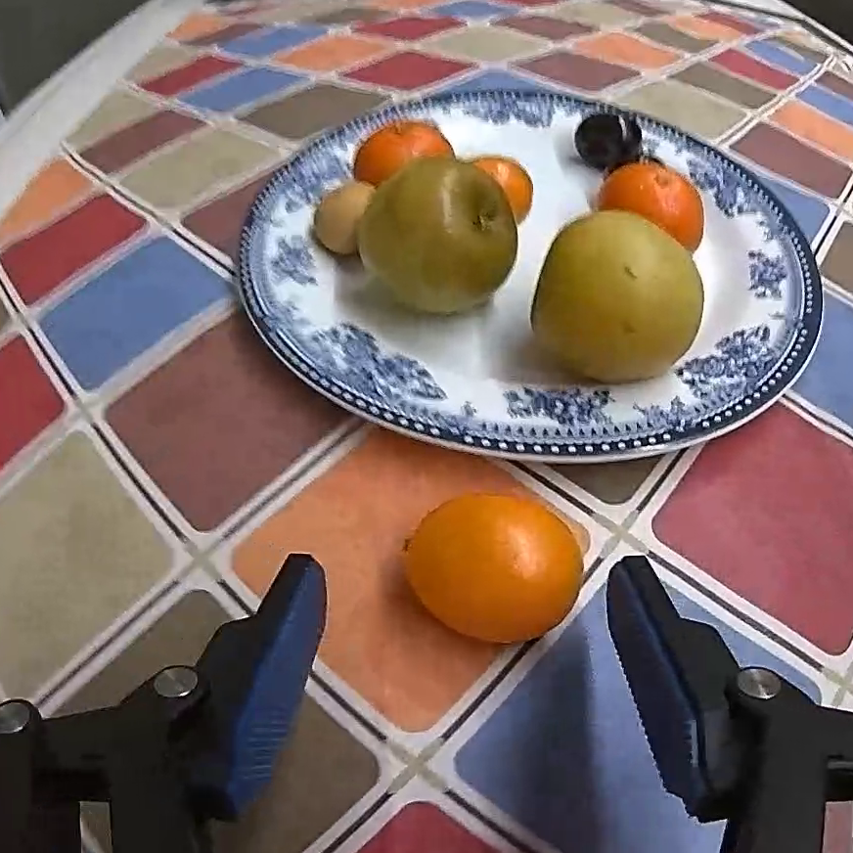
Input: distance camera the small tan fruit seen at (338, 210)
A rough figure will do. Reply in plain English.
Output: Approximately 20 cm.
Input: how wide would u say the big orange seen at (491, 563) is
A rough figure will do. Reply in plain English.
Output: The big orange seen at (491, 563): about 4 cm.
